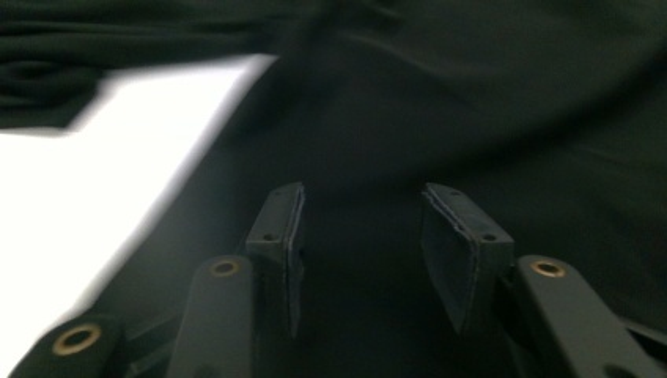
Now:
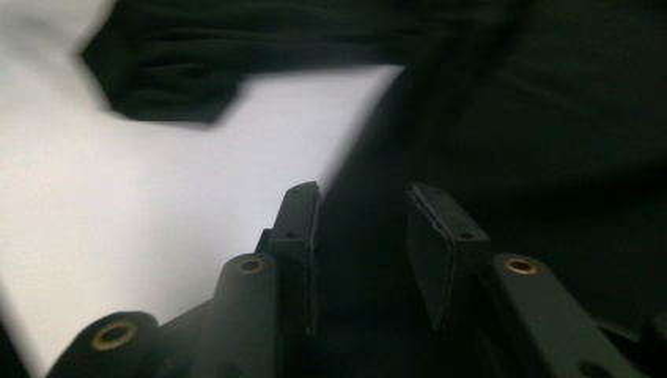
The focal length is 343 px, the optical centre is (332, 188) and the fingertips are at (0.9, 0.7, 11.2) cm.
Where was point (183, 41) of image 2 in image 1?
[25, 36]
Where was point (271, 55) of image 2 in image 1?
[131, 49]
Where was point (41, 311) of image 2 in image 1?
out of view
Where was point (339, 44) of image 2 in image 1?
[203, 34]
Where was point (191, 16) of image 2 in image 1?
[31, 7]
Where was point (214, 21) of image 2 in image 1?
[61, 13]
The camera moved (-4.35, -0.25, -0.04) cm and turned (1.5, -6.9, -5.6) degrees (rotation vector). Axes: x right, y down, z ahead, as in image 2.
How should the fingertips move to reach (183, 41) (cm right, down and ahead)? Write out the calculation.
Same point in image 1: (25, 36)
Lens distortion: small
Without the rotation = (25, 36) rotated by (-1.5, 6.9, 5.6) degrees = (109, 35)
Parallax in x = 109 − 183 = -74 px
Pixels from centre = 109 − 332 = -223 px
Depth = (focal length × move right − pixels from centre × move ahead) ÷ parallax = (343 × (-4.35) − (-223) × (-0.04)) ÷ (-74) = (-1492.05 − 8.92) ÷ (-74) = -1500.97 ÷ (-74) = 20.3 cm
Right of the camera = (x − centre x) × depth ÷ focal length = (183 − 332) × 20.3 ÷ 343 = -8.8 cm
Down from the camera = (y − centre y) × depth ÷ focal length = (41 − 188) × 20.3 ÷ 343 = -8.7 cm
From the fingertips = (right, down, depth) − fingertips = (-8.8, -8.7, 20.3) − (0.9, 0.7, 11.2) = (-9.7, -9.4, 9.1) cm
Between the fingers? no
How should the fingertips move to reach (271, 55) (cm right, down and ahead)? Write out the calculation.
Same point in image 1: (131, 49)
Lens distortion: small
Without the rotation = (131, 49) rotated by (-1.5, 6.9, 5.6) degrees = (197, 51)
Parallax in x = 197 − 271 = -74 px
Pixels from centre = 197 − 332 = -135 px
Depth = (focal length × move right − pixels from centre × move ahead) ÷ parallax = (343 × (-4.35) − (-135) × (-0.04)) ÷ (-74) = (-1492.05 − 5.4) ÷ (-74) = -1497.45 ÷ (-74) = 20.2 cm
Right of the camera = (x − centre x) × depth ÷ focal length = (271 − 332) × 20.2 ÷ 343 = -3.6 cm
Down from the camera = (y − centre y) × depth ÷ focal length = (55 − 188) × 20.2 ÷ 343 = -7.8 cm
From the fingertips = (right, down, depth) − fingertips = (-3.6, -7.8, 20.2) − (0.9, 0.7, 11.2) = (-4.5, -8.5, 9.0) cm
Between the fingers? no
